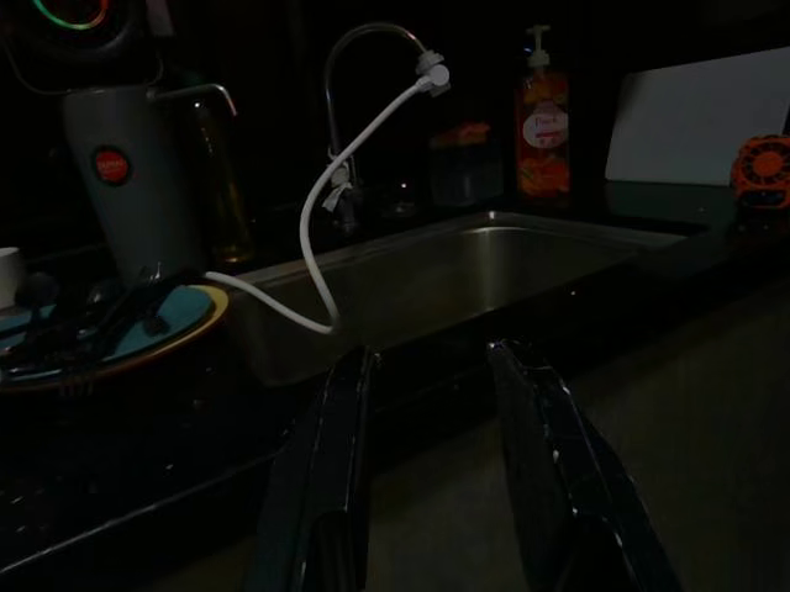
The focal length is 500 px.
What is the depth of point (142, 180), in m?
0.59
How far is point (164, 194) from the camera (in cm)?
61.1
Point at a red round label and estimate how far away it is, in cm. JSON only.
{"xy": [111, 163], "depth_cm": 57.5}
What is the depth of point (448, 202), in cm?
90.6
